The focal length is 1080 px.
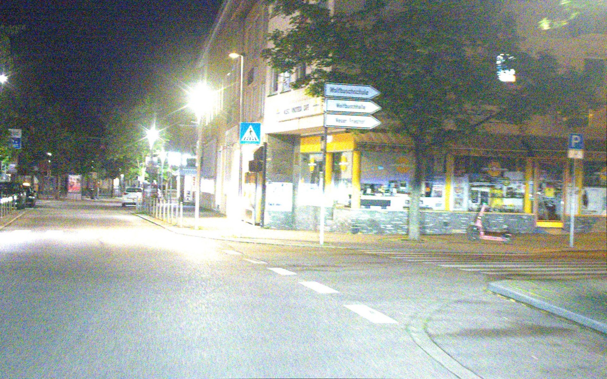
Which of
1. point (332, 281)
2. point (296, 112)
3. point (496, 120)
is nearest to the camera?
point (332, 281)

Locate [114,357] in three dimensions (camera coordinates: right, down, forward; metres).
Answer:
(-1.54, 1.41, 8.93)

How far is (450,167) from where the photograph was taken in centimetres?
3370

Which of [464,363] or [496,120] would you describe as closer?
[464,363]

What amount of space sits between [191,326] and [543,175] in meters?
25.2

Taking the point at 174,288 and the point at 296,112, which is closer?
the point at 174,288

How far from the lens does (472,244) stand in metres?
27.2

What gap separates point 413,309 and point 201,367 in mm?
4112

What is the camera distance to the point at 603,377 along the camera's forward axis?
8217 mm

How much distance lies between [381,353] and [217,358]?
1.38 metres

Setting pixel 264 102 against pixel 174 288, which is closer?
pixel 174 288

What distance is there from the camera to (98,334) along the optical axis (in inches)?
400

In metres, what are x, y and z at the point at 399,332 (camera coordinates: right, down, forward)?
(0.94, 1.40, 10.38)

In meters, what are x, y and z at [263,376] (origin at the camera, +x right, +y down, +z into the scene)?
(-0.28, 1.42, 8.14)

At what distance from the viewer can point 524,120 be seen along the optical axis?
28.2 meters

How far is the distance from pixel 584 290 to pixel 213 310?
4.78m

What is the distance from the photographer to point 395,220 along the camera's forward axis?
33.0 m

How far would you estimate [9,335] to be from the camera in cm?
1006

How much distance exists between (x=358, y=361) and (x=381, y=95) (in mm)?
18335

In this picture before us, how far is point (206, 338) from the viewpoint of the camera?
32.9 feet

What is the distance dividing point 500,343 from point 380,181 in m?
23.3

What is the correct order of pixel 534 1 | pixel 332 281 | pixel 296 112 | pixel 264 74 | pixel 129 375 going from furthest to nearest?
1. pixel 264 74
2. pixel 296 112
3. pixel 534 1
4. pixel 332 281
5. pixel 129 375

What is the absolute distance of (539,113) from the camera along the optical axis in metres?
28.1
